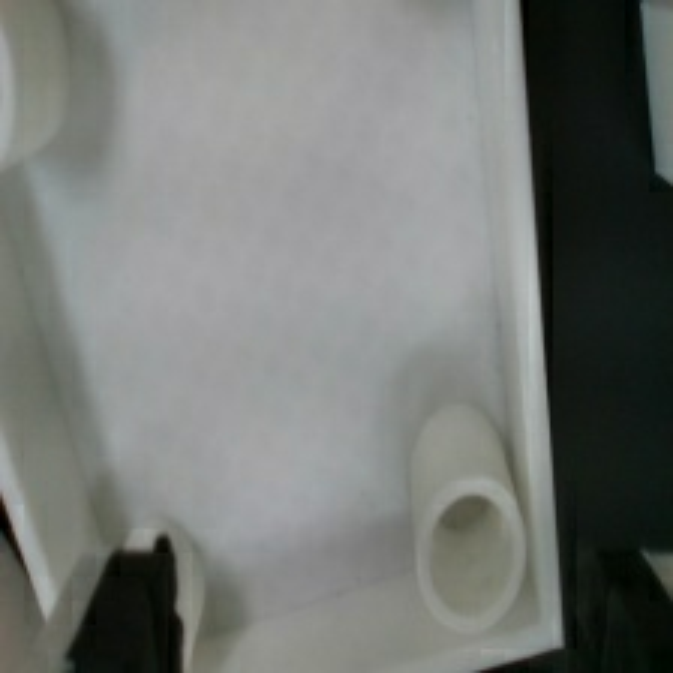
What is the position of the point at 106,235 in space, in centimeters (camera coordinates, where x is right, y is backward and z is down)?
(-7.6, -15.5, -1.7)

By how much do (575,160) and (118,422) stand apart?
0.161 metres

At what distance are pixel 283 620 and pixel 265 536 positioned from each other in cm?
2.2

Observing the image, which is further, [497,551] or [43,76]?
[497,551]

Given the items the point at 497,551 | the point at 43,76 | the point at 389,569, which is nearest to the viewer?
the point at 43,76

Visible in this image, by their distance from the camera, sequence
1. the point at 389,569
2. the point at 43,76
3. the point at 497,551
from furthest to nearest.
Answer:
the point at 389,569, the point at 497,551, the point at 43,76

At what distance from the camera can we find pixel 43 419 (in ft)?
0.530

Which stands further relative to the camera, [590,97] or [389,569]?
[389,569]

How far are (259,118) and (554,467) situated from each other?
0.123 m

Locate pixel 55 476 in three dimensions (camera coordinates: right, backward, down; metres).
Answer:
(-0.098, -0.163, 0.028)

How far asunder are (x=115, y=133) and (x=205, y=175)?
2.8 cm

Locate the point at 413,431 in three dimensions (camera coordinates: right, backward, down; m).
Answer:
(0.025, -0.165, 0.020)

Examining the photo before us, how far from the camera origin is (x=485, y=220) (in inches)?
5.84

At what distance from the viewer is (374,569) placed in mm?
179

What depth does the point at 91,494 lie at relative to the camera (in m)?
0.177

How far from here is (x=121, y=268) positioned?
15.7cm

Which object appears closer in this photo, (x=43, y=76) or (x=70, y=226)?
(x=43, y=76)

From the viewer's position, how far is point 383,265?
153mm

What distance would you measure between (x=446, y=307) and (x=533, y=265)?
0.034 metres

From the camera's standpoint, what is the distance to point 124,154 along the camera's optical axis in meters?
0.149

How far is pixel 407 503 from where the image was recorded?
17.2cm

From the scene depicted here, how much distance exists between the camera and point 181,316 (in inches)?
6.30

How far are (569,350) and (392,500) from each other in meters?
0.067
